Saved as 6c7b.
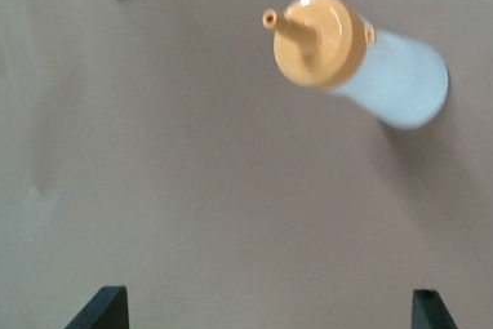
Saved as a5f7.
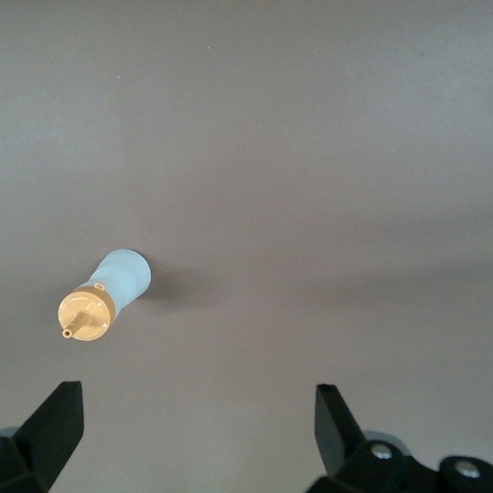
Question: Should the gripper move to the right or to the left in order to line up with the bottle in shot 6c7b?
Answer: right

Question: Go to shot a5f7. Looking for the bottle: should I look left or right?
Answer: left

